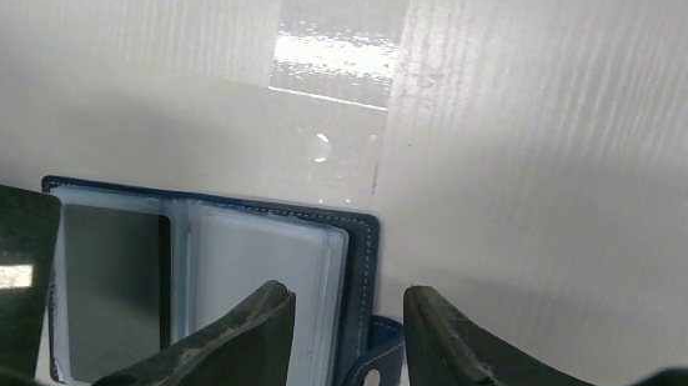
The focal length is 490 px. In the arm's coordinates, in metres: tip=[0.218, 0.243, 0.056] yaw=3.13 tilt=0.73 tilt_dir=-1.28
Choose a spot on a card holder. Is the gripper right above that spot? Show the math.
Card holder: at (356, 336)
Where the gripper would land: (379, 259)
Offset right in the image ≈ -0.008 m
Offset up in the image ≈ -0.030 m
Image right, in the arm's axes = (cos(yaw), sin(yaw)) = (cos(3.13), sin(3.13)) = (-1.000, 0.012)
Image up, in the arm's axes = (-sin(yaw), cos(yaw)) = (-0.012, -1.000)
Move = offset right × image right + offset up × image up = -0.008 × (-1.000, 0.012) + (-0.030) × (-0.012, -1.000) = (0.008, 0.030) m
Target = tip + move = (0.218, 0.243) + (0.008, 0.030) = (0.226, 0.273) m
Length of the move = √(0.008² + 0.030²) = 0.031 m
Lined up (within 0.02 m)? 0.031 ≥ 0.02, so no
